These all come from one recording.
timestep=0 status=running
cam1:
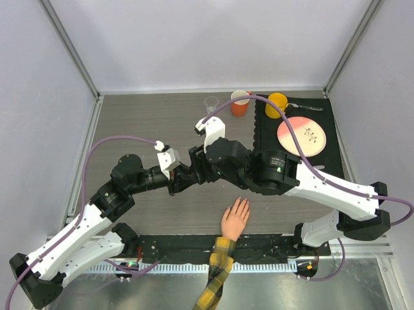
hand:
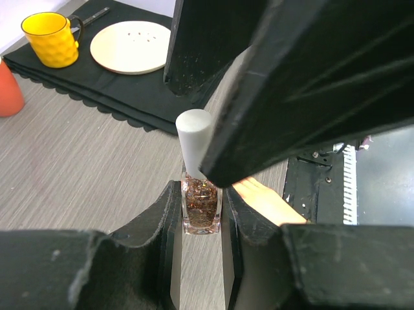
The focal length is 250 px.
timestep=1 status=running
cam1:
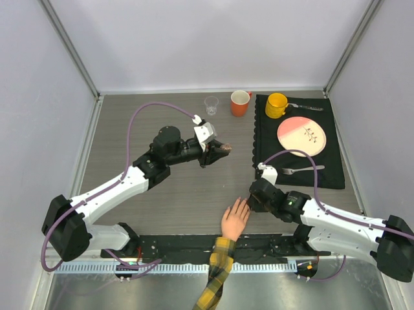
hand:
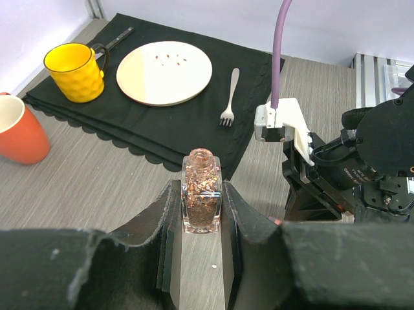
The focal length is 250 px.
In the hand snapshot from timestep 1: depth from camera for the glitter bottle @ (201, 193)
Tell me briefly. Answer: Around 4.6 inches.
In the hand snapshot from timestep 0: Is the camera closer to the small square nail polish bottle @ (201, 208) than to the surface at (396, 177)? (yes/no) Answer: yes
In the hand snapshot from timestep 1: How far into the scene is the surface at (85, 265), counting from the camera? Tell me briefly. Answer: 1.2 inches.
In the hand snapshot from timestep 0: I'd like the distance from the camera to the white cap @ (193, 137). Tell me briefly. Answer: Its depth is about 4.0 inches.
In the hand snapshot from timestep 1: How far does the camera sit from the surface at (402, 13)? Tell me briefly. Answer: Around 21.0 inches.
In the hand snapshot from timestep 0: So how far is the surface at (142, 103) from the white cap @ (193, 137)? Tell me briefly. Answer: That's roughly 17.9 inches.
